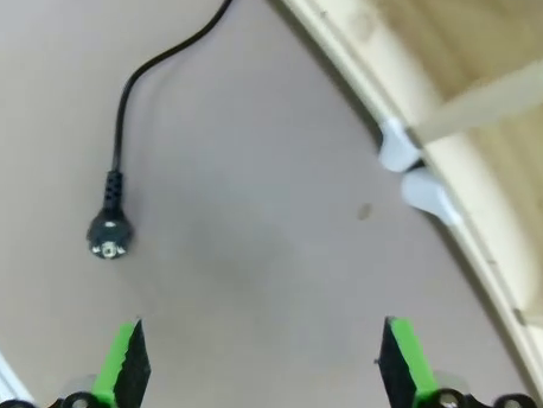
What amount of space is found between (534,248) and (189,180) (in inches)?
12.27

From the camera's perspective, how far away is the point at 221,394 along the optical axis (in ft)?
1.166

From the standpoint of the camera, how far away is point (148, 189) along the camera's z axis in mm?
358

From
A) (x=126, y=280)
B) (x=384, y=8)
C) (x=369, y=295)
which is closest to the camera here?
(x=384, y=8)

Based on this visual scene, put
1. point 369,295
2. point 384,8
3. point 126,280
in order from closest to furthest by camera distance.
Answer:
point 384,8
point 126,280
point 369,295

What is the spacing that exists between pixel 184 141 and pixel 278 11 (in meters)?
0.155

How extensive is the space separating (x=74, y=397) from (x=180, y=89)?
0.312m

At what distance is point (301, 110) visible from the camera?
14.99 inches

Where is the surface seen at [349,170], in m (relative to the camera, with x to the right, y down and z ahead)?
(0.070, -0.030, 0.383)

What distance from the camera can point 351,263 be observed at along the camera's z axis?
378mm

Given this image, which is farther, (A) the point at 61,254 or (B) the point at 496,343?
(B) the point at 496,343

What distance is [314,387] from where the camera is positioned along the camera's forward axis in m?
0.367

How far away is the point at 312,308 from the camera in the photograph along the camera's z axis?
371 millimetres

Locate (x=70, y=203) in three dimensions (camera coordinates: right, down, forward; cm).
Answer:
(-17.5, -0.1, 34.7)

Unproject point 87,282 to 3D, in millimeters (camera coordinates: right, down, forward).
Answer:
(-159, 68, 345)

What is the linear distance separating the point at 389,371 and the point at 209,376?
0.262 meters

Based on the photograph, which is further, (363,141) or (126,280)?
(363,141)

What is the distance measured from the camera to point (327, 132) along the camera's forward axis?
0.382 m

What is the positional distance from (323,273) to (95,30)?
30.9cm

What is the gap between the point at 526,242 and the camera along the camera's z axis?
1.091ft

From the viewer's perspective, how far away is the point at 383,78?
0.321 meters

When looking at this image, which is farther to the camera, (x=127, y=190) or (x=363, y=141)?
(x=363, y=141)

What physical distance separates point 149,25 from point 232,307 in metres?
0.268
